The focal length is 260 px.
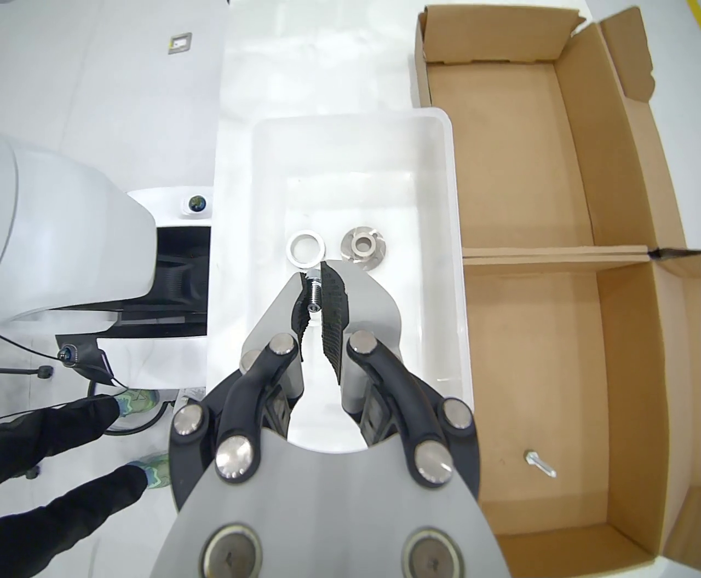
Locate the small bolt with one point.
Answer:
(315, 288)

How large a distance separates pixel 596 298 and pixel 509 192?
16.8 centimetres

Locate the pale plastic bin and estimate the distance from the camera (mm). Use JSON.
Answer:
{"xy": [350, 120], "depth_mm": 266}

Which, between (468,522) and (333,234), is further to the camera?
(333,234)

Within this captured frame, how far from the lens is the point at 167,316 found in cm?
72.4

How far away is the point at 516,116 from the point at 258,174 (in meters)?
0.352

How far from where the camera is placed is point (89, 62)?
125.6cm

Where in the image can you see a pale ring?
(305,247)

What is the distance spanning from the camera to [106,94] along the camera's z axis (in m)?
1.206

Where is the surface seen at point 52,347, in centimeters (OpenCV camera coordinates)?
(-130.3, 31.6, 114.1)

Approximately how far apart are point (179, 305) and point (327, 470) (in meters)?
0.780

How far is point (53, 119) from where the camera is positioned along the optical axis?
1.232m

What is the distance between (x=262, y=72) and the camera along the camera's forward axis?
38.7 cm

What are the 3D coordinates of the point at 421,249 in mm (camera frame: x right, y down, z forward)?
(102, -36, 325)

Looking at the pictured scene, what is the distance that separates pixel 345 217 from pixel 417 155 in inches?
4.56

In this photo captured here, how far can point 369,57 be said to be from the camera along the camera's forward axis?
1.226ft

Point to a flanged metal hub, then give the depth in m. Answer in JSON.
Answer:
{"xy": [364, 247], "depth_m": 0.320}

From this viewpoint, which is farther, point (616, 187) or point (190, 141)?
point (190, 141)

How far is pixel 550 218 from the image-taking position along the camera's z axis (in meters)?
0.318

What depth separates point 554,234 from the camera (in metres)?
0.315

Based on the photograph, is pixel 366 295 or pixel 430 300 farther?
pixel 430 300
